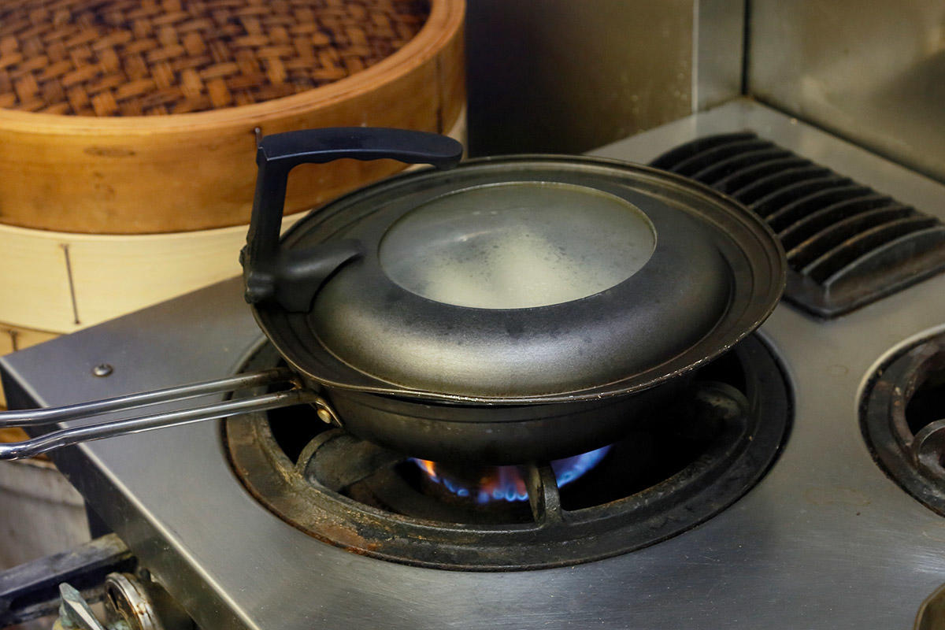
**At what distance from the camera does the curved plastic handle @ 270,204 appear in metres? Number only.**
0.768

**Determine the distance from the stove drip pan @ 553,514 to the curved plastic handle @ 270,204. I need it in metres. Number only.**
0.211

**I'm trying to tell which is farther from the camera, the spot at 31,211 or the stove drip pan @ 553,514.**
spot at 31,211

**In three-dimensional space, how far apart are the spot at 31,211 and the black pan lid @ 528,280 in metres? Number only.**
0.375

